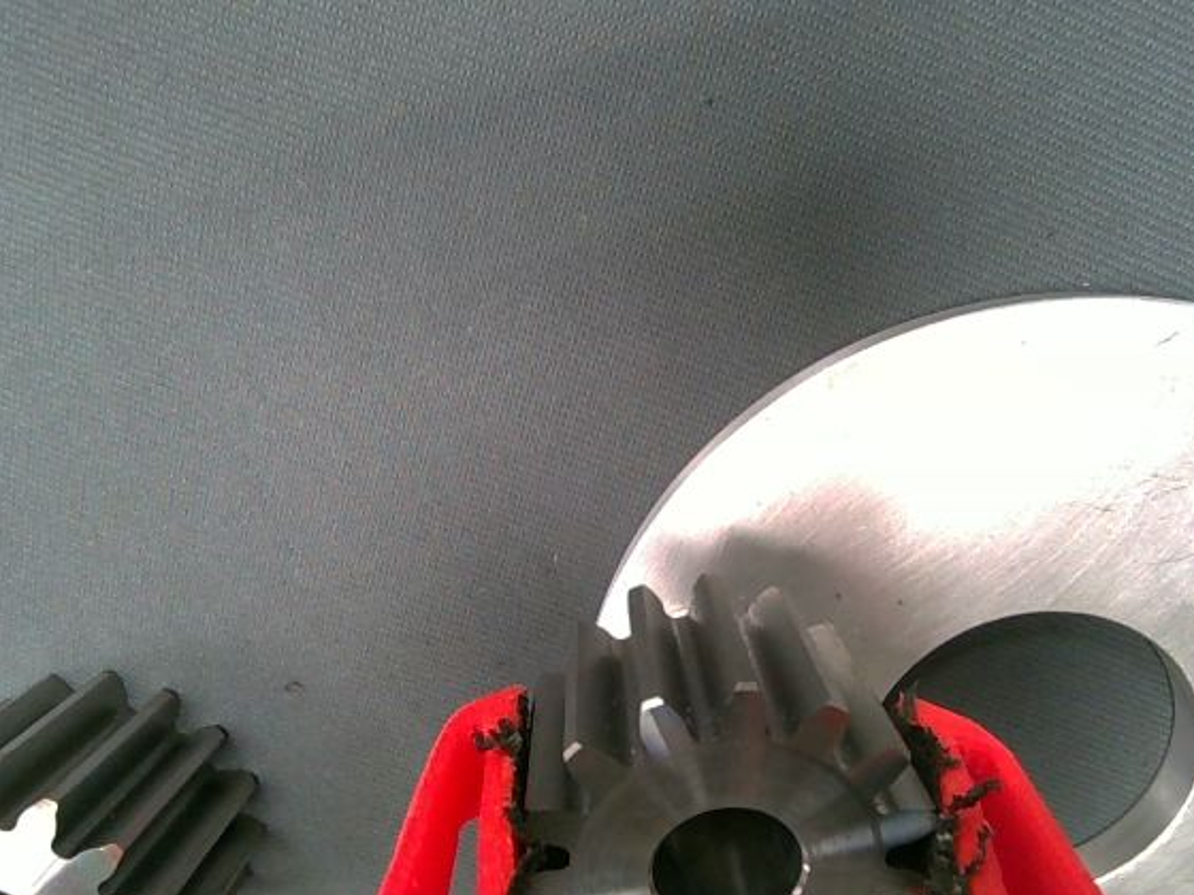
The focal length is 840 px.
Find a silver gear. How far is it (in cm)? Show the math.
Position in the image: (719, 832)
Endpoints: (525, 802), (926, 793)
Size in pixels = √((926 - 525)² + (802 - 793)²) = 401 px
True size ≈ 3.8 cm
Depth = focal length · true size / size in pixels = 840 · 3.8 / 401 = 8.0 cm
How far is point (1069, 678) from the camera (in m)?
0.128
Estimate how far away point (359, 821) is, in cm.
14.4
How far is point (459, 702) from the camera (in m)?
0.135
